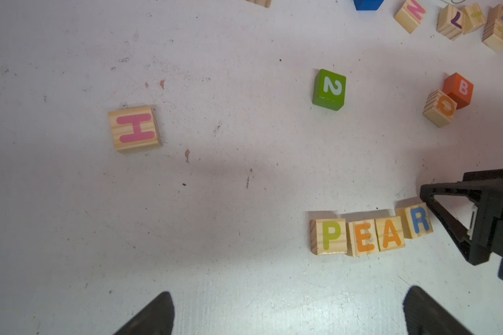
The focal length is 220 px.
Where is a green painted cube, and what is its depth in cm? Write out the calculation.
Position in the image: (328, 97)
Opposite edges: (314, 87), (345, 92)
Size in pixels = √((345 − 314)² + (92 − 87)²) = 31 px
Actual size ≈ 3.2 cm
Depth = focal length × actual size ÷ size in pixels = 220 × 3.2 ÷ 31 = 22.7 cm
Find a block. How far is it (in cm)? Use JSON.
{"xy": [133, 123], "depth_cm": 17.1}
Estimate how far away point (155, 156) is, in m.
0.185
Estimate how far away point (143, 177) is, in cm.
18.0
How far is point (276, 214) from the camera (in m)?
0.204
